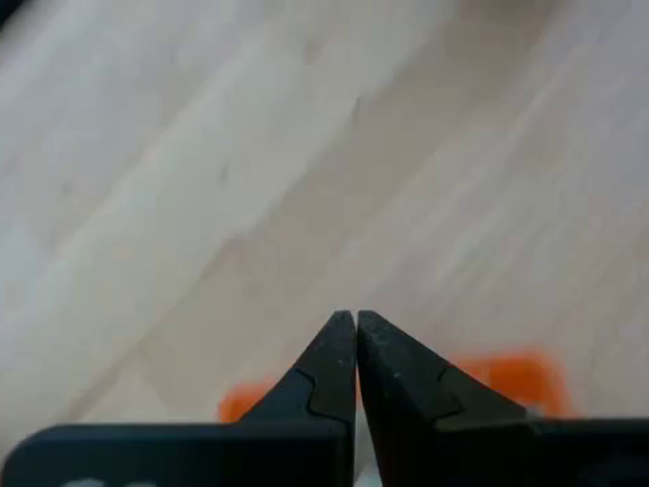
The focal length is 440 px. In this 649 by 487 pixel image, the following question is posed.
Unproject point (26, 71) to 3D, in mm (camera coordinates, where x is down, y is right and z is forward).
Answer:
(-133, -231, 330)

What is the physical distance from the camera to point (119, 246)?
26.0 cm

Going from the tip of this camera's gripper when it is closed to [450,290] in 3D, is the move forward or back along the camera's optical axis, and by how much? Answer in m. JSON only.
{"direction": "forward", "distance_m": 0.091}

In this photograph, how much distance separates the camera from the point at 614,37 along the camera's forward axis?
21.0 centimetres

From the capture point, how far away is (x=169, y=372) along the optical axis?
9.03 inches

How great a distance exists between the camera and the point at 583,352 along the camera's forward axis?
0.591 feet

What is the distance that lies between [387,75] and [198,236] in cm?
13.7

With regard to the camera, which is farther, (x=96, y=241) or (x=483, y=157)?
(x=96, y=241)

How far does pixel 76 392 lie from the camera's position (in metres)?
0.243

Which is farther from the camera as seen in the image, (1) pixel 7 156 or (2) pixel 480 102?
(1) pixel 7 156

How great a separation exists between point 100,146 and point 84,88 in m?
0.054

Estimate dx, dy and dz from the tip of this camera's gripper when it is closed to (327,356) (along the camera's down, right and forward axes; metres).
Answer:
(0.000, -0.006, -0.030)

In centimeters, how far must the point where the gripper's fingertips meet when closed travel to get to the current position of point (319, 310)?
10.7

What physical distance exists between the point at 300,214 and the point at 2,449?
223 mm

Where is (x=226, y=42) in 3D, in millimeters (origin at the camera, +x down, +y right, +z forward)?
(-129, -63, 279)

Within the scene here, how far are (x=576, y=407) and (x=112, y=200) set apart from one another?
0.269m

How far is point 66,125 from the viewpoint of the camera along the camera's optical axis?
301mm

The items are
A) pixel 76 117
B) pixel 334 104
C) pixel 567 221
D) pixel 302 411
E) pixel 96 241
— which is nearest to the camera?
pixel 302 411

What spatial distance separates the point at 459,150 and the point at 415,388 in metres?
0.173

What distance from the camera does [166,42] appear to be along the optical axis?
294mm

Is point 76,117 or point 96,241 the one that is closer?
point 96,241

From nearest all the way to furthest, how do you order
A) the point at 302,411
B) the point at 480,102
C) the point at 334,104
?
the point at 302,411, the point at 480,102, the point at 334,104

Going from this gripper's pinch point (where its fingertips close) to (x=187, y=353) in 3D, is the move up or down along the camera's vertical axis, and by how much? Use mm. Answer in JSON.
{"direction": "down", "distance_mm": 38}

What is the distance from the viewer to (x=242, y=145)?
0.835ft

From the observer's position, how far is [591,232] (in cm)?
19.1

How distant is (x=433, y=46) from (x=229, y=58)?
4.92 inches

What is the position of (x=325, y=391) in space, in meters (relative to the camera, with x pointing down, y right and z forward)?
(0.022, 0.000, 0.066)
